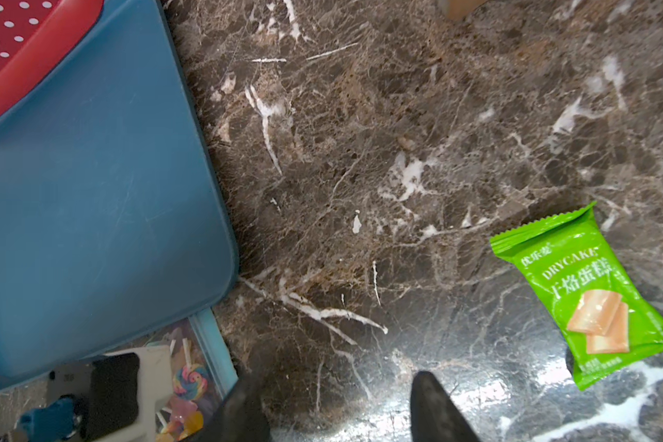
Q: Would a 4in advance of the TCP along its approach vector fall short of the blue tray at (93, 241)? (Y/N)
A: Y
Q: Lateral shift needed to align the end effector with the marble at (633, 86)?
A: Right: 6.0in
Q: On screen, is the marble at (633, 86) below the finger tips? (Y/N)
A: N
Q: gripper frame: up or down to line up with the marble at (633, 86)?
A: Up
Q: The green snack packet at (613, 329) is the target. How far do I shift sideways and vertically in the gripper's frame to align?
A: Right: 5.4in and down: 1.7in
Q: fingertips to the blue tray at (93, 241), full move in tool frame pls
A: Left: 9.0in, down: 3.7in and forward: 8.2in
